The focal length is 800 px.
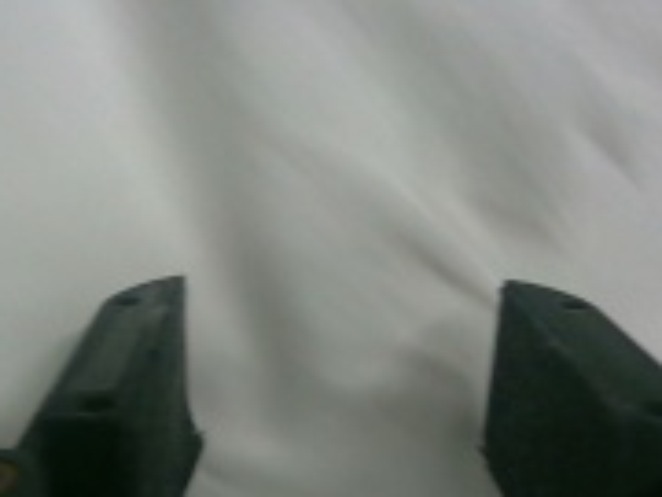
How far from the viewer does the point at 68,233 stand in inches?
6.02

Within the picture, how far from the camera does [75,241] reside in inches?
6.00

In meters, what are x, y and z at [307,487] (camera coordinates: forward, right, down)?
(0.137, -0.004, 0.042)

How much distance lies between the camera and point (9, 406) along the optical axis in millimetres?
128

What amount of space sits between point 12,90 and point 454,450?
0.12 m

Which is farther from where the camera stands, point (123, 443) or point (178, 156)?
point (178, 156)

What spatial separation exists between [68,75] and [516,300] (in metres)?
0.11

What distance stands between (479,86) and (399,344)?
69 mm

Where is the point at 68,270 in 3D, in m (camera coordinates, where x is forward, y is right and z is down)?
(0.149, -0.050, 0.004)

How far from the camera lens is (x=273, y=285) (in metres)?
0.16

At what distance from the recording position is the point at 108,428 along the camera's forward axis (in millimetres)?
72

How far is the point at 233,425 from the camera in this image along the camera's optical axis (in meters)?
0.14

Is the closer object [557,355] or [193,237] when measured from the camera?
[557,355]

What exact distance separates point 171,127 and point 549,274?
86 mm

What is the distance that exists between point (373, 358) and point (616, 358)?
7.0 cm

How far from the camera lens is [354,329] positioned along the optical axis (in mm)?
154

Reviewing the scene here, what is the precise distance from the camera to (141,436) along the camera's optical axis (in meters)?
0.08

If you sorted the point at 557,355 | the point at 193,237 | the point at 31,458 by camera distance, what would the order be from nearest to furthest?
1. the point at 31,458
2. the point at 557,355
3. the point at 193,237

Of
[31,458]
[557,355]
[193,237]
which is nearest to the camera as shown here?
[31,458]

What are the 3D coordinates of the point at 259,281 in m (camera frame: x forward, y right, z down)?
(0.156, -0.014, 0.007)

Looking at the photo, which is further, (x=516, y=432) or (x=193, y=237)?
(x=193, y=237)

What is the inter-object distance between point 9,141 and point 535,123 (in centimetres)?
11.5

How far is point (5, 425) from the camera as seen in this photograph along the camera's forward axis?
12.5 centimetres
